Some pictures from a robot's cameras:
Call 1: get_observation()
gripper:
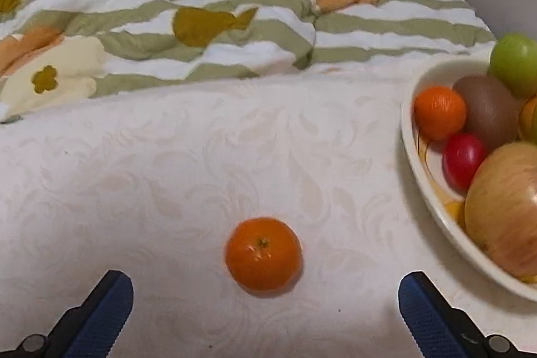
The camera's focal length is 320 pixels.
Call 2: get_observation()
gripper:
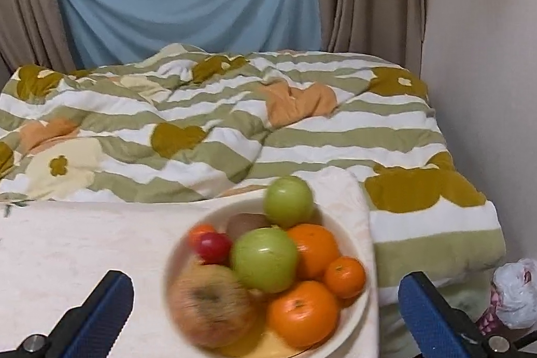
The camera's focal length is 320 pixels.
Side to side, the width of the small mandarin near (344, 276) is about 3cm.
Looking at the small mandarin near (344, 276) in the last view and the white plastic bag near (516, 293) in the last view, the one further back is the white plastic bag.
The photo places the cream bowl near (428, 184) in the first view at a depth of 15cm.
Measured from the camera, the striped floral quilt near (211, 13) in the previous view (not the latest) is 57cm away.
